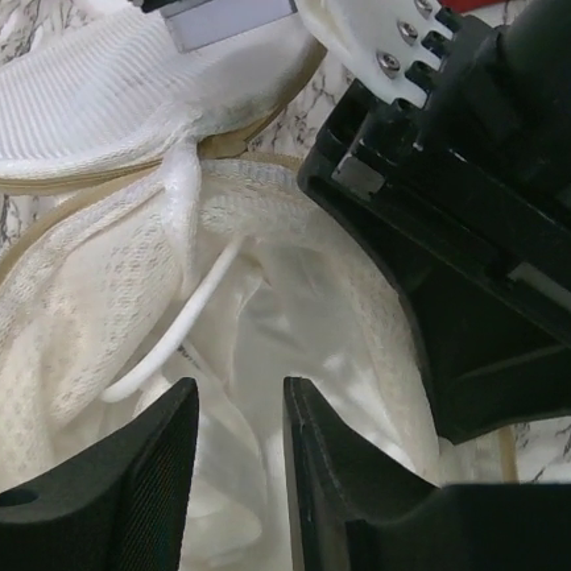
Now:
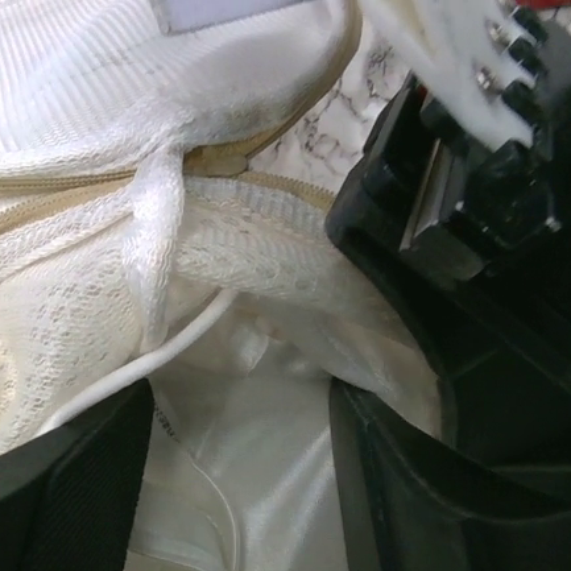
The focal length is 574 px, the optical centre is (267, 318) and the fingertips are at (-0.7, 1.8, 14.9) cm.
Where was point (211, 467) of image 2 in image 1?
[241, 400]
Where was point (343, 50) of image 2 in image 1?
[314, 50]
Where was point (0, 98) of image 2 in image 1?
[53, 118]
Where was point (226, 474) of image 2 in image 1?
[252, 404]
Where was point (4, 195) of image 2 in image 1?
[65, 189]
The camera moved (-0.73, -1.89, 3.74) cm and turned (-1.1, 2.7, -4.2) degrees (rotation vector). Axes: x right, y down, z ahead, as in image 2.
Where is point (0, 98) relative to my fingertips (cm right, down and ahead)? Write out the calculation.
Same point in image 1: (53, 118)
Lens distortion: small
Corrected for the turn = (53, 118) rotated by (1.1, -2.7, 4.2) degrees = (36, 85)
Disparity in x = 36 − 0 = 36 px
Pixels from centre = 36 − 267 = -231 px
Depth = (focal length × move right − pixels from centre × move ahead) / disparity = (574 × (-0.73) − (-231) × 3.74) / 36 = (-419.02 − (-863.94)) / 36 = 444.92 / 36 = 12.4 cm
Right of the camera = (x − centre x) × depth / focal length = (0 − 267) × 12.4 / 574 = -5.8 cm
Down from the camera = (y − centre y) × depth / focal length = (98 − 318) × 12.4 / 574 = -4.8 cm
Offset = (right, down, depth) − fingertips = (-5.8, -4.8, 12.4) − (-0.7, 1.8, 14.9) = (-5.1, -6.6, -2.5) cm
Between the fingers? no
